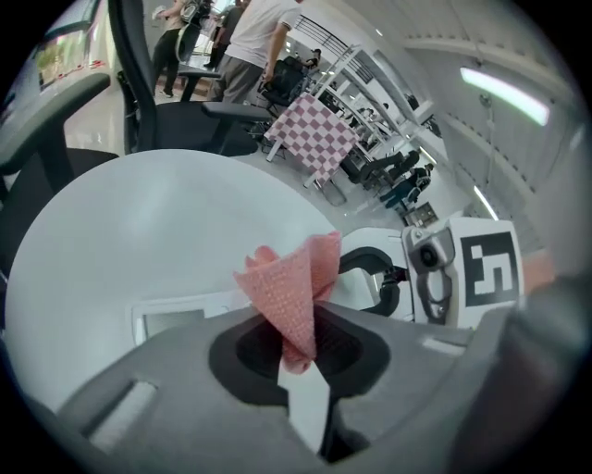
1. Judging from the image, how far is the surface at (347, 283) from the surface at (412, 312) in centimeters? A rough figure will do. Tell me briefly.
Around 12 cm.
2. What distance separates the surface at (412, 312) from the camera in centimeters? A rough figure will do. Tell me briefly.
9 cm or so.
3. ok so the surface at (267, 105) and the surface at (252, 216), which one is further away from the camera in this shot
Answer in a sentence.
The surface at (267, 105) is the more distant one.
